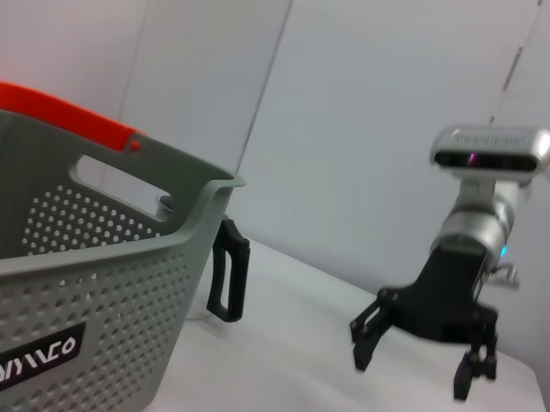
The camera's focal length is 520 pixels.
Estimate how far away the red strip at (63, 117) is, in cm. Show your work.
Physical size ≈ 2.3 cm
Edges: (61, 127), (69, 102)
Apparent size = √((69 - 61)² + (127 - 102)²) = 26 px
Distance from the camera = focal length × physical size / apparent size = 520 × 2.3 / 26 = 46.0 cm
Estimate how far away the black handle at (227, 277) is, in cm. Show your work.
Physical size ≈ 10.6 cm
Edges: (223, 320), (234, 223)
Apparent size = √((234 - 223)² + (320 - 223)²) = 98 px
Distance from the camera = focal length × physical size / apparent size = 520 × 10.6 / 98 = 56.2 cm
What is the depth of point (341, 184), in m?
0.929
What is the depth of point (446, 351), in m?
0.769
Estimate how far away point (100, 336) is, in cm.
29.7
